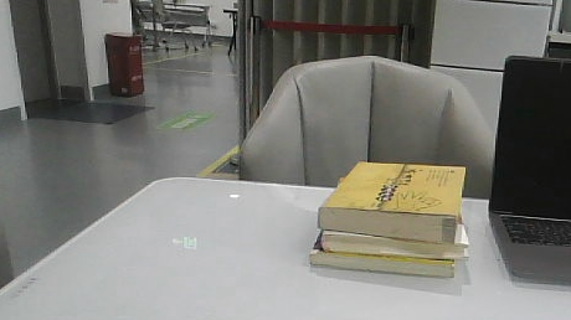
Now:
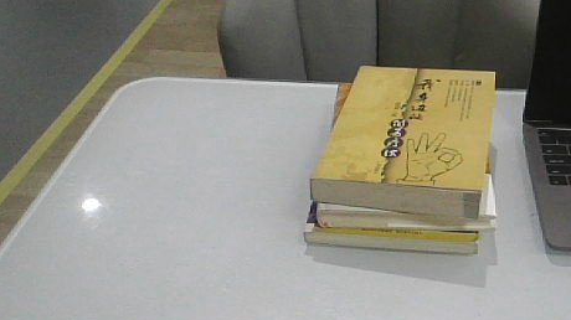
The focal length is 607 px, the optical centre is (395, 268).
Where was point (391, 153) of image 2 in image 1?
[384, 198]
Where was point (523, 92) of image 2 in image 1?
[486, 200]
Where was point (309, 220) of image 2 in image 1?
[315, 247]
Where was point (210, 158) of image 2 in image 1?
[229, 220]
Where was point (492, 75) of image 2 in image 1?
[462, 168]
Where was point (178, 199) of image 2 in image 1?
[202, 239]
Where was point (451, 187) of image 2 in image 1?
[432, 213]
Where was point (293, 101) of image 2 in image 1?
[299, 195]
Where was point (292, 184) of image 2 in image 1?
[298, 236]
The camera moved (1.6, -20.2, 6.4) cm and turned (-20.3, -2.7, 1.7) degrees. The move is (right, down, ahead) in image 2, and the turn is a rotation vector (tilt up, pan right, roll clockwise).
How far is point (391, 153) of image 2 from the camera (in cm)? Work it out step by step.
In image 1: (384, 198)
Lens distortion: small
Corrected for the turn = (384, 198) rotated by (20.3, 2.7, -1.7) degrees = (408, -40)
Parallax in y = -40 - 153 = -193 px
Pixels from centre = -40 - 268 = -308 px
Depth = (focal length · move down - pixels from centre · move ahead) / parallax = (607 · (-20.2) - (-308) · 6.4) / (-193) = (-12261.4 - (-1971.2)) / (-193) = -10290.2 / (-193) = 53.3 cm
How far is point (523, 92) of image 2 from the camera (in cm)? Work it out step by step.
In image 1: (486, 200)
Lens distortion: small
Corrected for the turn = (486, 200) rotated by (20.3, 2.7, -1.7) degrees = (522, -43)
Parallax in y = -43 - 92 = -135 px
Pixels from centre = -43 - 268 = -311 px
Depth = (focal length · move down - pixels from centre · move ahead) / parallax = (607 · (-20.2) - (-311) · 6.4) / (-135) = (-12261.4 - (-1990.4)) / (-135) = -10271 / (-135) = 76.1 cm
